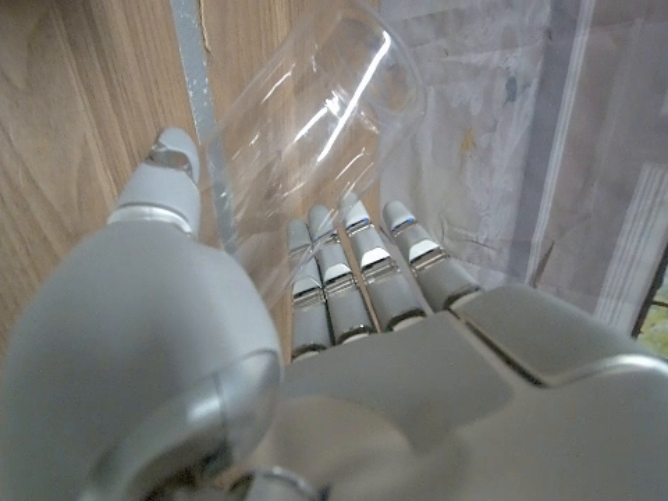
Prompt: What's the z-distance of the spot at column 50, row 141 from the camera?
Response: 15.9 cm

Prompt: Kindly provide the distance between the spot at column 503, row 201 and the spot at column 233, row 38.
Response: 31.1 cm

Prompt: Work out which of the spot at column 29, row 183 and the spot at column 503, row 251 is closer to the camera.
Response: the spot at column 29, row 183

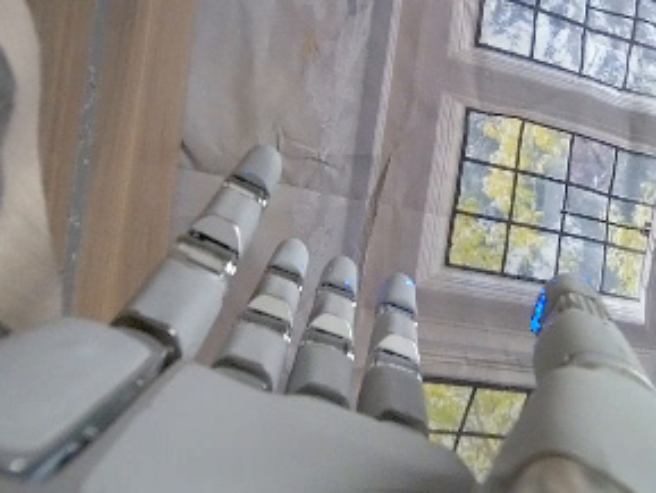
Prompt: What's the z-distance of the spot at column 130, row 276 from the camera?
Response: 37.7 cm

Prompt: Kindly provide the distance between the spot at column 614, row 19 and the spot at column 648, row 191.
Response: 19.5 cm

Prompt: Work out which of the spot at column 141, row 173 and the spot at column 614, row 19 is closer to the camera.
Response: the spot at column 141, row 173

